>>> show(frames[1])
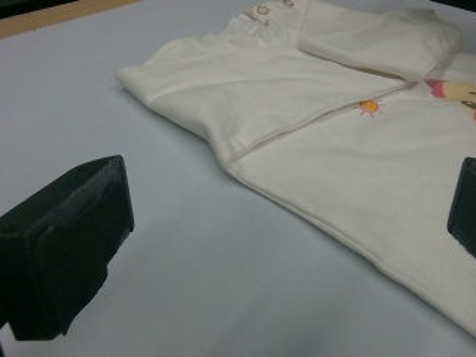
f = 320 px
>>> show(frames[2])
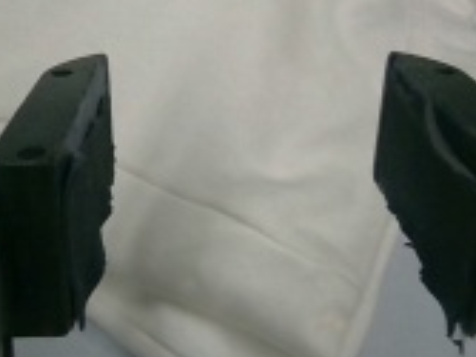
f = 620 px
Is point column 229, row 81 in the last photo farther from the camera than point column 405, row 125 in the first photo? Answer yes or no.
no
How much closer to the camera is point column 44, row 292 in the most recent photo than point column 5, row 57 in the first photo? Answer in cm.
20.8 cm
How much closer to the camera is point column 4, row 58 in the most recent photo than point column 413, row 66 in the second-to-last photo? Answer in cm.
11.5 cm
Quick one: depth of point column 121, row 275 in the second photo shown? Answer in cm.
approx. 15.0 cm
